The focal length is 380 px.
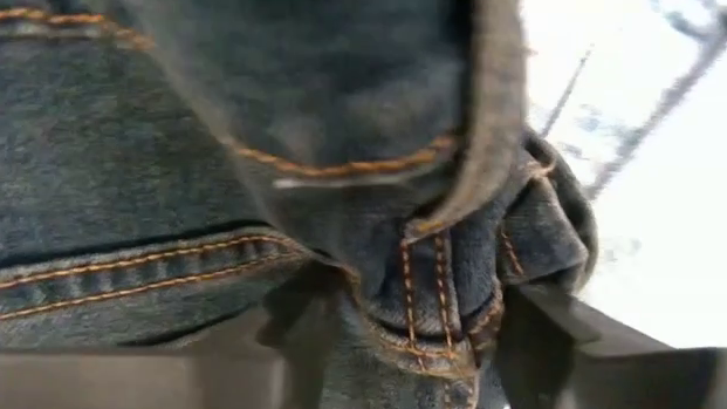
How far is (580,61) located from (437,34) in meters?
0.059

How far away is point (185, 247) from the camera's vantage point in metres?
0.103

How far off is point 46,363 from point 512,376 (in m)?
0.083

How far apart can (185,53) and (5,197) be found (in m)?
0.057

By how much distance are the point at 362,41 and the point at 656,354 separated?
0.074 metres

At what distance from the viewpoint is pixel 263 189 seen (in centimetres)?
9.3

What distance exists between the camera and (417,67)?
0.083 m

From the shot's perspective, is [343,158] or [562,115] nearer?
[343,158]

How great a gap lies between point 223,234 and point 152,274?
0.069 ft

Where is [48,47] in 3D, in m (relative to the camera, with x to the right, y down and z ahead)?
(-0.073, -0.036, 0.087)

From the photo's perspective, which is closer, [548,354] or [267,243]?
[548,354]

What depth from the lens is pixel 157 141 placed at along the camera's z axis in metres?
0.097

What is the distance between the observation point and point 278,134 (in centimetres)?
8.7

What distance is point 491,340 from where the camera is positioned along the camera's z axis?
92 mm

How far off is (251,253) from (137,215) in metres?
0.031

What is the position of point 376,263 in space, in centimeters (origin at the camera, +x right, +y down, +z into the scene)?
(0.3, 1.4, 9.0)

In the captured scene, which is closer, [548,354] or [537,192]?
[548,354]

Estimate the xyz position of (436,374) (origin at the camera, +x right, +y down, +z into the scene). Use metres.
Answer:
(0.018, 0.042, 0.093)

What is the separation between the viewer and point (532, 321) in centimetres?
7.5

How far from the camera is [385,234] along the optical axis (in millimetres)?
89

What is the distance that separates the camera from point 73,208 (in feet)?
0.313
